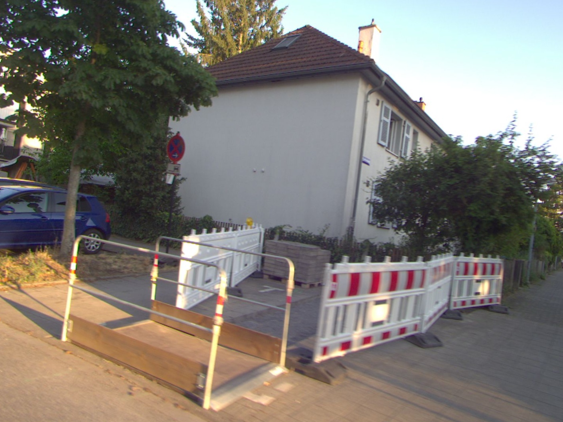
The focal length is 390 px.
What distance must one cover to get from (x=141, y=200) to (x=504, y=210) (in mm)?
11642

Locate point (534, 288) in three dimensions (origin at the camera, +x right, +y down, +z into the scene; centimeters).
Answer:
(1076, 318, 1568)

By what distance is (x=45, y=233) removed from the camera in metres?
9.08

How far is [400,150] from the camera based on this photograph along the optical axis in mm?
14449

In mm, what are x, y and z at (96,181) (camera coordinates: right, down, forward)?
(-10490, -1604, 23680)

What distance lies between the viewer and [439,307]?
20.4 feet

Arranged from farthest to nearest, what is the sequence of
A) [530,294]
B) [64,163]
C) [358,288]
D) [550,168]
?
[64,163]
[530,294]
[550,168]
[358,288]

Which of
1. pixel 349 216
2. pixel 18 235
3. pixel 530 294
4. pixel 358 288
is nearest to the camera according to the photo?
pixel 358 288

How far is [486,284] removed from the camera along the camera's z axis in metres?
8.02

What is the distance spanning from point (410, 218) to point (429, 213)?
17.6 inches

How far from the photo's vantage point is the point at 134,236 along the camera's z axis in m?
14.3

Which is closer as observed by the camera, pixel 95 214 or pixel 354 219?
pixel 95 214

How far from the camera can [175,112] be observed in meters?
8.66

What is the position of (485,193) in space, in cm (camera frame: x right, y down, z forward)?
(421, -35, 775)

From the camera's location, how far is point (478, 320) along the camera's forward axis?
277 inches

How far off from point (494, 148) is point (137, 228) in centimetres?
1150

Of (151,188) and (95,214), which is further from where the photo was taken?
(151,188)

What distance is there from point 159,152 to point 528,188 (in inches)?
451

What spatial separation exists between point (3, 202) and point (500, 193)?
10075 mm

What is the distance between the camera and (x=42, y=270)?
23.4 ft

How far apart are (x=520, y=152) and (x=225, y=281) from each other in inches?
268

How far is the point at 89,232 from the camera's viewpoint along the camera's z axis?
397 inches

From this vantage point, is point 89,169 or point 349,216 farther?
point 349,216
